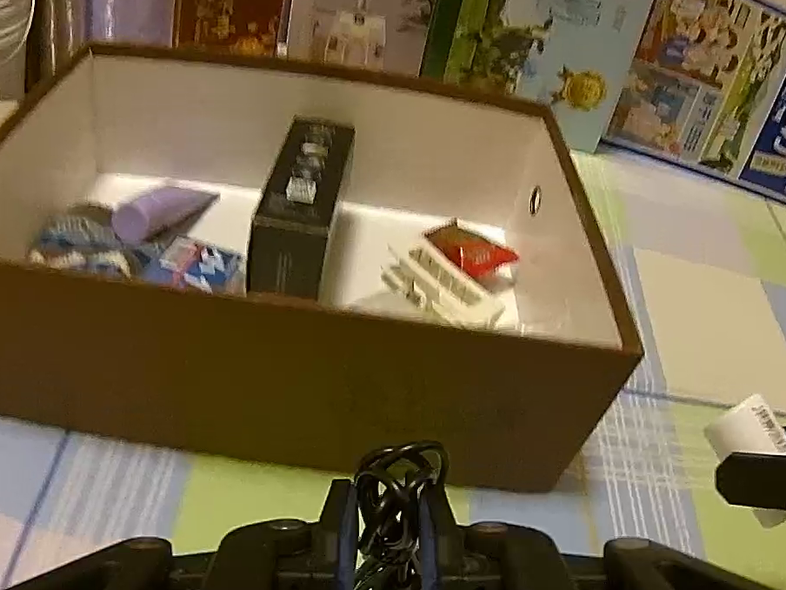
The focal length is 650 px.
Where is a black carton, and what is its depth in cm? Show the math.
Pixel: (300, 213)
Opposite edges: (260, 200), (333, 216)
Size in pixels = √((333 - 260)² + (216 - 200)²) = 75 px
Real size ≈ 4.3 cm
Distance from the camera = focal length · real size / size in pixels = 650 · 4.3 / 75 = 37.3 cm
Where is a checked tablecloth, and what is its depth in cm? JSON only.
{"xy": [696, 275], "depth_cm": 53.9}
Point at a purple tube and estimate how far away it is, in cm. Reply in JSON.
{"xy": [164, 209], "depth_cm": 40.6}
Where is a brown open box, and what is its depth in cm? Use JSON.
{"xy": [269, 378], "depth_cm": 28.1}
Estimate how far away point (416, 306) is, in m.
0.416
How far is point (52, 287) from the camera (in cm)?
24.3
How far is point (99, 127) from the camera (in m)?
0.447
